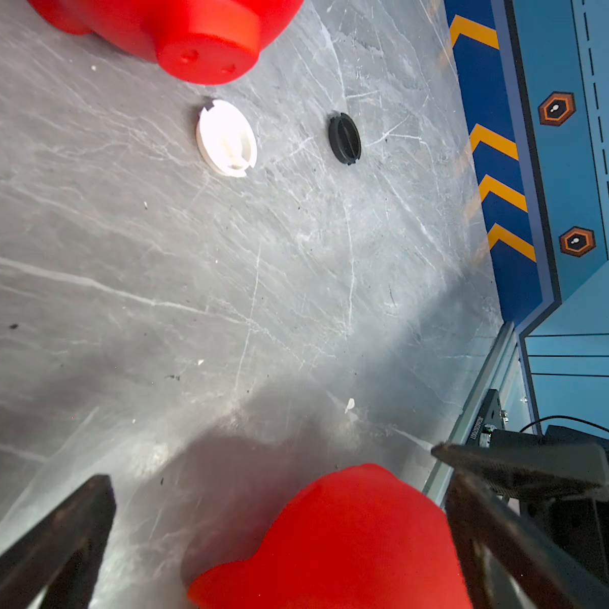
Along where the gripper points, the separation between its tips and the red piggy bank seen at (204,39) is 6 centimeters.
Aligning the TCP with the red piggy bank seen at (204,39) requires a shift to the left.
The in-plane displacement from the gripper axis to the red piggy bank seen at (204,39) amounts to 2 centimeters left and 11 centimeters up.
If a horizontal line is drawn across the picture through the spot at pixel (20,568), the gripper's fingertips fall above it.
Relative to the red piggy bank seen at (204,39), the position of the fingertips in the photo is lower.
